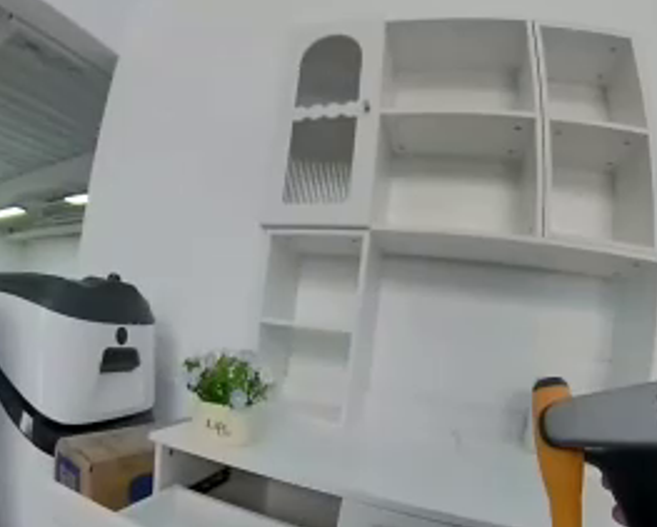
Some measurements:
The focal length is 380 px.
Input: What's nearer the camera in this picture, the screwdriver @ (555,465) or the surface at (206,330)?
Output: The screwdriver @ (555,465).
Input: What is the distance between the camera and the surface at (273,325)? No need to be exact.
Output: Approx. 101 centimetres.
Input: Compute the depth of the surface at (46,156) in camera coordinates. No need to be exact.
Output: Approx. 341 centimetres.
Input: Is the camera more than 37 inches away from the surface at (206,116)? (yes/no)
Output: Yes.
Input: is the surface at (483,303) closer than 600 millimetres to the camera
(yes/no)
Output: No.
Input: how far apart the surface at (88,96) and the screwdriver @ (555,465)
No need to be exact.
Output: Approx. 332 centimetres.
